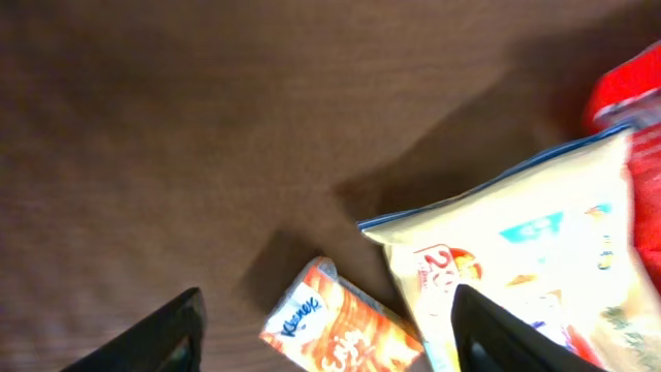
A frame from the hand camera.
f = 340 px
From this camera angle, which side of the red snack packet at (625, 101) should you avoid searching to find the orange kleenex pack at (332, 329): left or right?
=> right
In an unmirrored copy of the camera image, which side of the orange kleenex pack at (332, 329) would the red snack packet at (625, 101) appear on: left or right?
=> right
